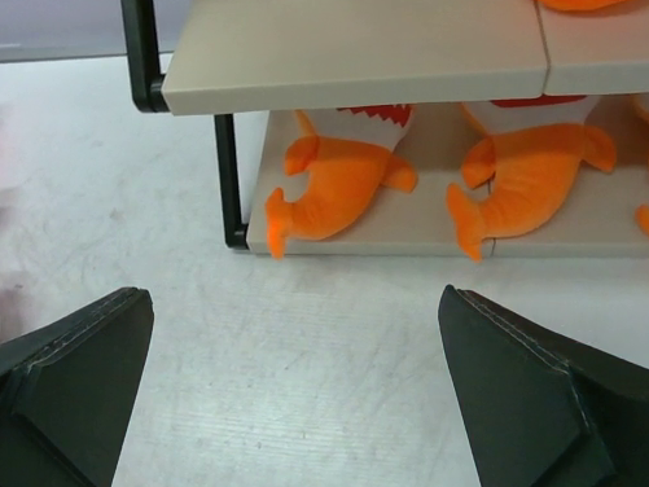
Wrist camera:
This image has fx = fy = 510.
If the black shelf post at pixel (147,74) is pushed straight away from the stuffed toy at pixel (345,148), which way does the black shelf post at pixel (147,74) slide in the image, right or left?
Left.
A person stands in front of the camera, facing it. Which of their hands, right or left, is nearer to the black shelf post at pixel (147,74)?
Right.
